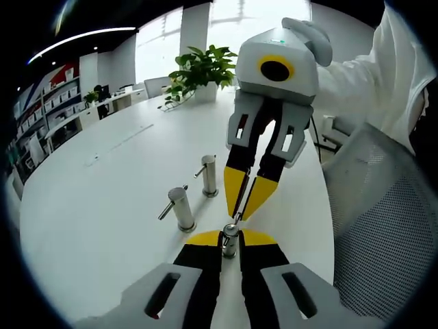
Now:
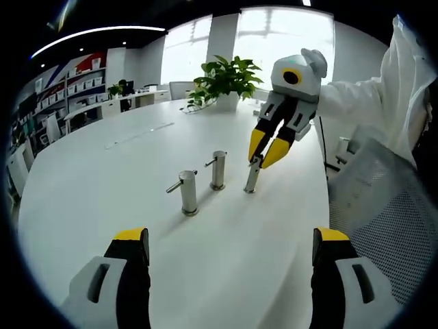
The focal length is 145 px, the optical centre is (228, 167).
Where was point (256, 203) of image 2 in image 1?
hidden
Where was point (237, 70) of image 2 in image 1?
[213, 60]
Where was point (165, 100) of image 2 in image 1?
[142, 99]
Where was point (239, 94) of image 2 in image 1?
[217, 83]
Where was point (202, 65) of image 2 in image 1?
[176, 58]
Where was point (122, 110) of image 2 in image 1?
[100, 117]
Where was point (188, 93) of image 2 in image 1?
[165, 89]
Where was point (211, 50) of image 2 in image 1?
[183, 42]
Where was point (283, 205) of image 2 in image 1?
[282, 202]
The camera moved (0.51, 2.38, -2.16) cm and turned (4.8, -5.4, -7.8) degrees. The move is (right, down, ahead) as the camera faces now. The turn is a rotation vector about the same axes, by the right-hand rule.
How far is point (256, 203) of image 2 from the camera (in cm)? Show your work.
Match in image 1: hidden, so can't triangulate
Estimated depth ≈ 23.0 cm
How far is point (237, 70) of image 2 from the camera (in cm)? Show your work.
Match in image 1: (213, 60)
Lens distortion: too large to triangulate
Estimated depth ≈ 74.0 cm
